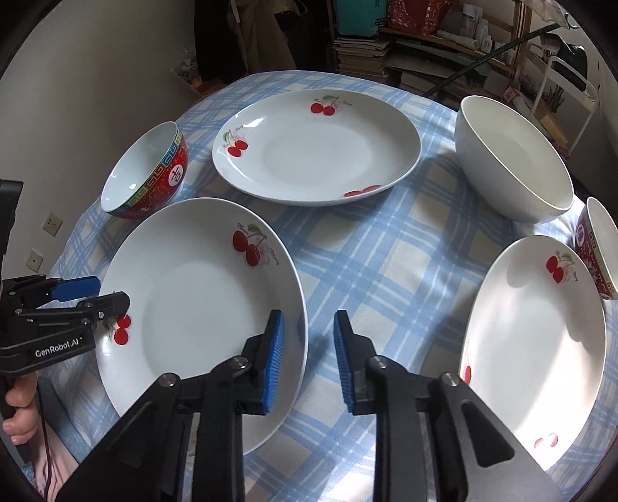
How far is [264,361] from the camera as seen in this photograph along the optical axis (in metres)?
0.08

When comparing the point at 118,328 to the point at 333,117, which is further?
the point at 333,117

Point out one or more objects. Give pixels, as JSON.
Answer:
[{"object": "small red bowl", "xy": [601, 247]}, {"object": "large white bowl", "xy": [510, 158]}]

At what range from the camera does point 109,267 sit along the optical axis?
156 mm

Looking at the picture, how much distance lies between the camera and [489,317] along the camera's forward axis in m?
0.13

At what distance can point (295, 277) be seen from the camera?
128 mm

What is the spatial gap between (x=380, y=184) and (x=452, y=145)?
0.376 feet

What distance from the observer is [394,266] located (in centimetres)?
14.9

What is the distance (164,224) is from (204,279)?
5.8 cm

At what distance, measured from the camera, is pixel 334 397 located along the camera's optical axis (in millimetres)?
126

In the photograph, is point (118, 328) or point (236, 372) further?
point (118, 328)

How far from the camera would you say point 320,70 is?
0.78 metres

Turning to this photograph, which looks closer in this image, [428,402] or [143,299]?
[428,402]

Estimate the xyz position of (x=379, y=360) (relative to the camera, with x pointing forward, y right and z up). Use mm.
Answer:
(77, 26, -37)

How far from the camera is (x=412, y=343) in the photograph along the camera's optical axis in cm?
13.3

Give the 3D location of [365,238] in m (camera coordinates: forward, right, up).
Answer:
(0.160, 0.039, 0.012)

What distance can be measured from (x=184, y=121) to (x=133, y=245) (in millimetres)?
289

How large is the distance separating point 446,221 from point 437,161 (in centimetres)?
7.2
